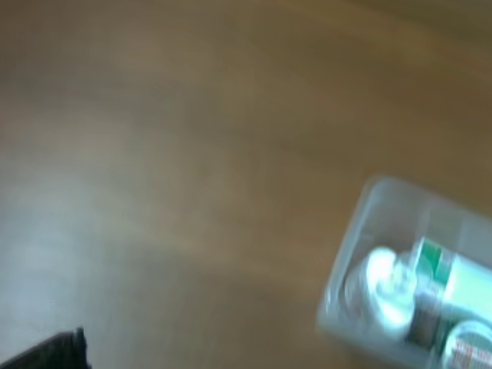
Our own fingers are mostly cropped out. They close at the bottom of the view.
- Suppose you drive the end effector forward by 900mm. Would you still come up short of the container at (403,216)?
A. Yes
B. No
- B. No
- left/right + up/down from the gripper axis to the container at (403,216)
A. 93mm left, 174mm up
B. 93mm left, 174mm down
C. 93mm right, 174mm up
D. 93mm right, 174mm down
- D. 93mm right, 174mm down
